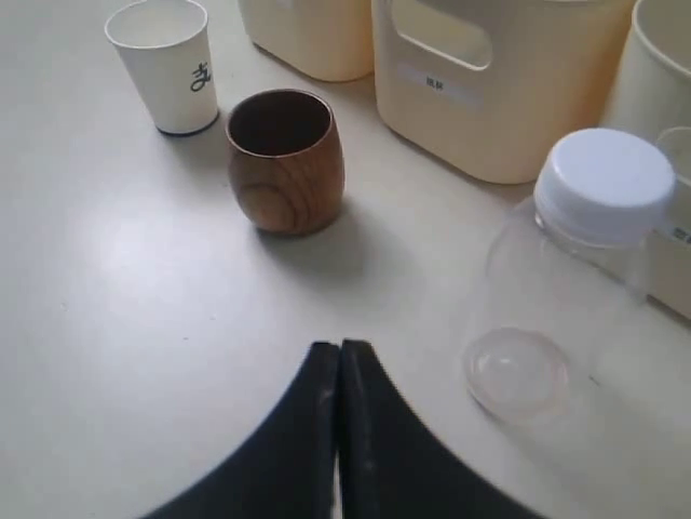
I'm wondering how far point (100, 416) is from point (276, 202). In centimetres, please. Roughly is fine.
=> ~15 cm
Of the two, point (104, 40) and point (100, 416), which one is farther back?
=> point (104, 40)
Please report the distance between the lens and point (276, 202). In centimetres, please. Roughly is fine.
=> ~32 cm
